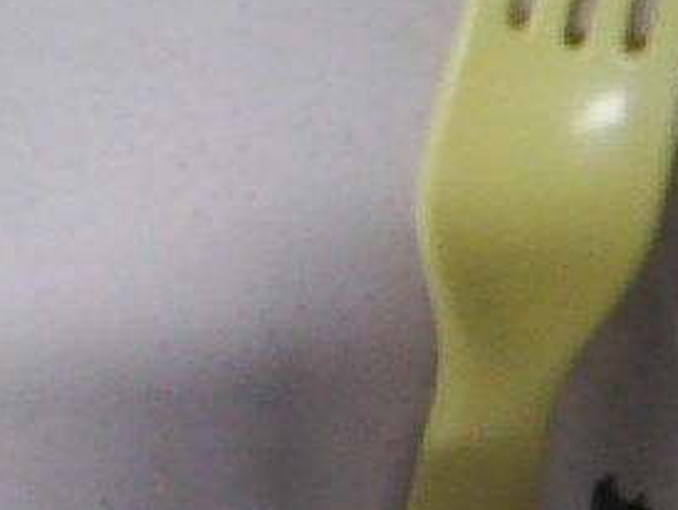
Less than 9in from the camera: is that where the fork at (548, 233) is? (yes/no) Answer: yes
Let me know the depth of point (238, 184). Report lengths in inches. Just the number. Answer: 5.4
